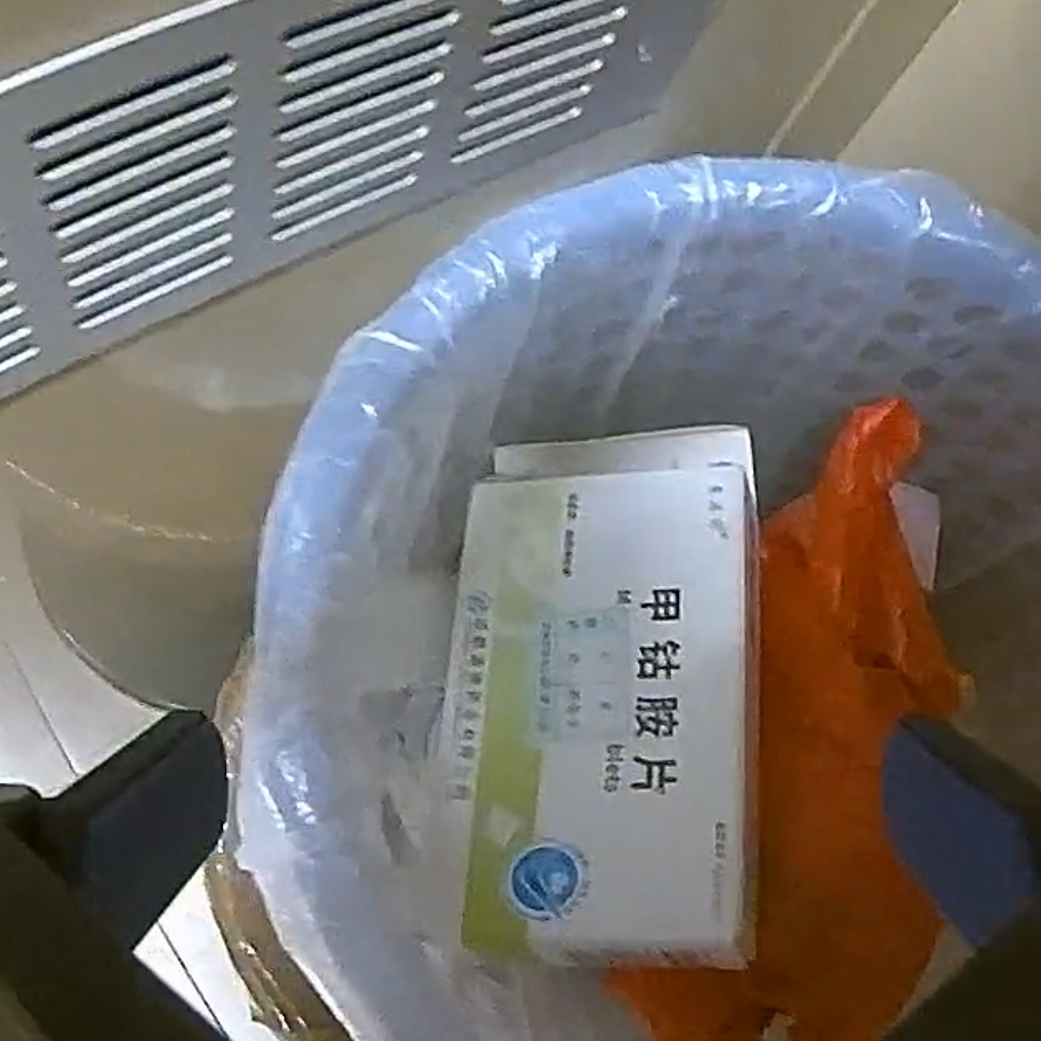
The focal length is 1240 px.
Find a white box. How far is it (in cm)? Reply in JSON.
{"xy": [602, 650], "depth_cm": 28.9}
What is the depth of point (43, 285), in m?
0.18
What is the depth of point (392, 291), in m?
0.27
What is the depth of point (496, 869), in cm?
26.2
